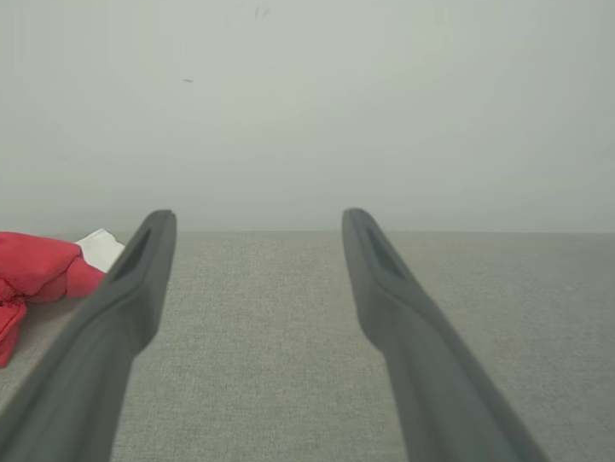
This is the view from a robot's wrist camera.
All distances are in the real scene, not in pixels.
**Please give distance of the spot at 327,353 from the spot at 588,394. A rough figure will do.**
18 cm

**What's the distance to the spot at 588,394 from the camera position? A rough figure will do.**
30 cm

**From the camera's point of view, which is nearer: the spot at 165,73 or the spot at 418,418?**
The spot at 418,418

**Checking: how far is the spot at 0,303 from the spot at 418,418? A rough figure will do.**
35 cm

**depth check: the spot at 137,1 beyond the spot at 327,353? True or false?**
True

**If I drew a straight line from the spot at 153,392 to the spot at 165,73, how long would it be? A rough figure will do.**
46 cm

